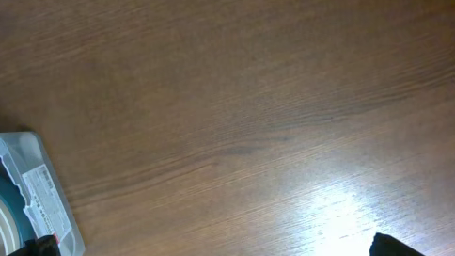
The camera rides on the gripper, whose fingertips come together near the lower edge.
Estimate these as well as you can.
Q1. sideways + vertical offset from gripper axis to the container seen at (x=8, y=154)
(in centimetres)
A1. left 18.0 cm / down 5.3 cm

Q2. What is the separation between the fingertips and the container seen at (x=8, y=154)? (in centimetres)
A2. around 25.3 cm

